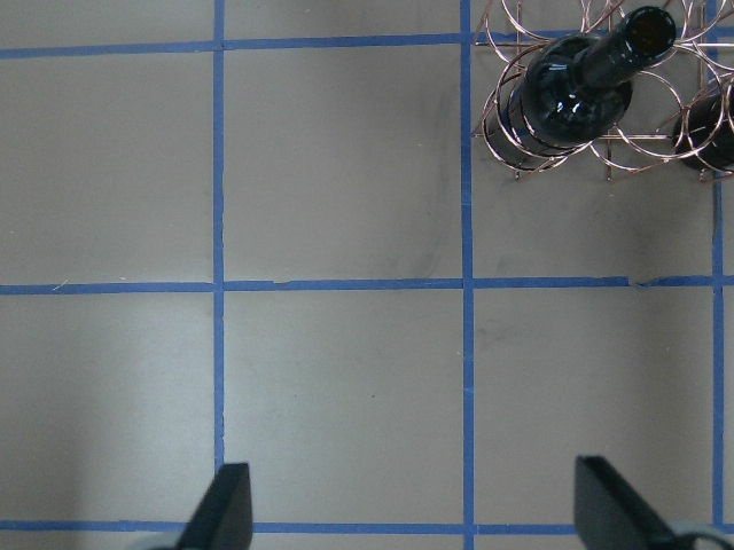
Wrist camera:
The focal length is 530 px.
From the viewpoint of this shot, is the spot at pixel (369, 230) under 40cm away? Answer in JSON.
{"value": false}
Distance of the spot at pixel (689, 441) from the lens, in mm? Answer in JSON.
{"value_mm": 508}
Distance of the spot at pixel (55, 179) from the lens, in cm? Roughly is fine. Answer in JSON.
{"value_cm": 53}
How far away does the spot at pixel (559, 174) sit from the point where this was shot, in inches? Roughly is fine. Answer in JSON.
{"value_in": 20}
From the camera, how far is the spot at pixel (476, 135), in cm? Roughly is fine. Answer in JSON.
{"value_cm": 51}
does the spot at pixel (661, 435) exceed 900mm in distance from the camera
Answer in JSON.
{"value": false}
